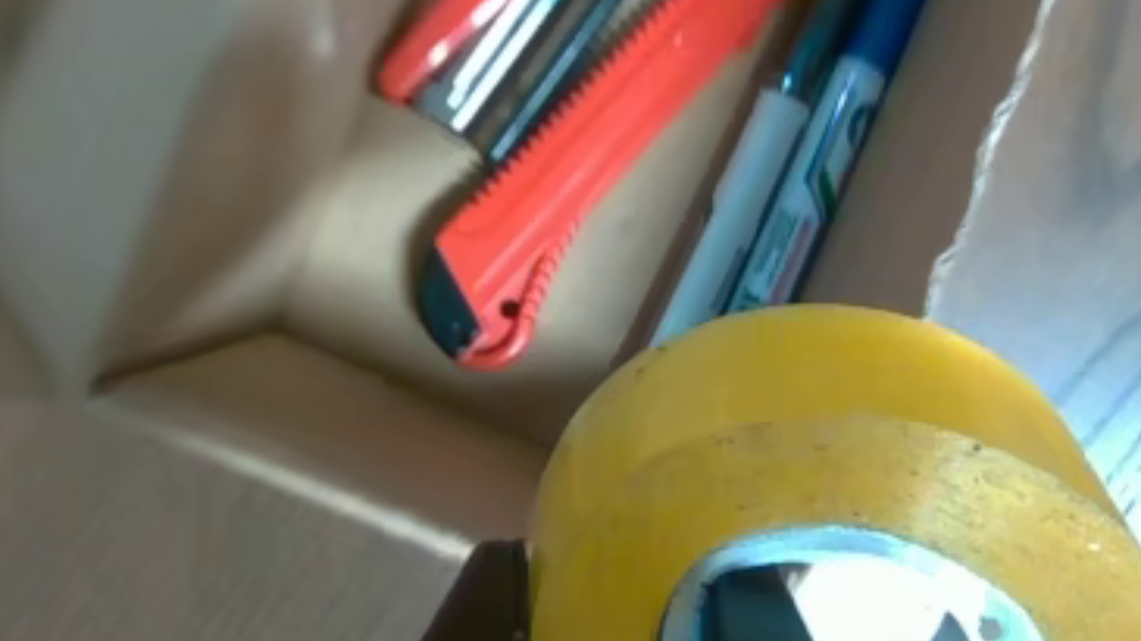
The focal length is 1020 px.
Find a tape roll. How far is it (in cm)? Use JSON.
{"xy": [823, 433], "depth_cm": 7.2}
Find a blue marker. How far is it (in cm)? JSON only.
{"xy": [845, 111], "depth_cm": 27.0}
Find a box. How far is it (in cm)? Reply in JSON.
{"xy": [117, 198], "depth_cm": 20.3}
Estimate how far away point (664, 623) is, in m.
0.075
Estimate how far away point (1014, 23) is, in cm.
20.4
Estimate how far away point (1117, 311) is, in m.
0.285
